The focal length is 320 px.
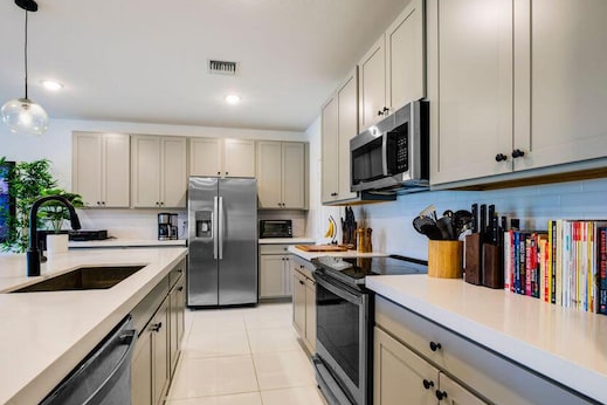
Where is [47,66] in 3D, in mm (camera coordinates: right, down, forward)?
(-2287, -1209, 2713)

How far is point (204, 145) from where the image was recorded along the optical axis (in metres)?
4.48

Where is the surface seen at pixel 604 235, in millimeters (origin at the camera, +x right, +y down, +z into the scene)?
(940, 109, 1077)

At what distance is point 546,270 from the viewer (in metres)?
1.24

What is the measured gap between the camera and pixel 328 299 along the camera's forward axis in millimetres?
2074

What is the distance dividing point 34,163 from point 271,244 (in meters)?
3.06

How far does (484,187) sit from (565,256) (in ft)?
1.89

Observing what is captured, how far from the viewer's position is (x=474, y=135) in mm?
1412

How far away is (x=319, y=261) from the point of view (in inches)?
87.2

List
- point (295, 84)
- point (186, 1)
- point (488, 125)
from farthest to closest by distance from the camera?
point (295, 84) > point (186, 1) > point (488, 125)

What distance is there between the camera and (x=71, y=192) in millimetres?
4011

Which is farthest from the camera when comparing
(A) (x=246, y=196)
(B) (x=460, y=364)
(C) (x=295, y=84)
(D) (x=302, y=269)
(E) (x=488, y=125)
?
(A) (x=246, y=196)

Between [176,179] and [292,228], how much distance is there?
1899 mm

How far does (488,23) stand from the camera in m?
1.35

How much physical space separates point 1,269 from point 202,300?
8.45 ft

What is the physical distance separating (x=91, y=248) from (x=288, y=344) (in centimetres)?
265

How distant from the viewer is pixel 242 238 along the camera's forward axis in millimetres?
4177

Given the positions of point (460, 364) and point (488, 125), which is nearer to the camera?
point (460, 364)

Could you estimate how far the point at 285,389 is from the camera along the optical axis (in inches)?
85.5

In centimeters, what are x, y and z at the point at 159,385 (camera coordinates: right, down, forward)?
(-80, 101, 165)

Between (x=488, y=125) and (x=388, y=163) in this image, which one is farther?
(x=388, y=163)

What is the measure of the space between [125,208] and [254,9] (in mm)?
3276

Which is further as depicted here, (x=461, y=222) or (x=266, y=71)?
(x=266, y=71)
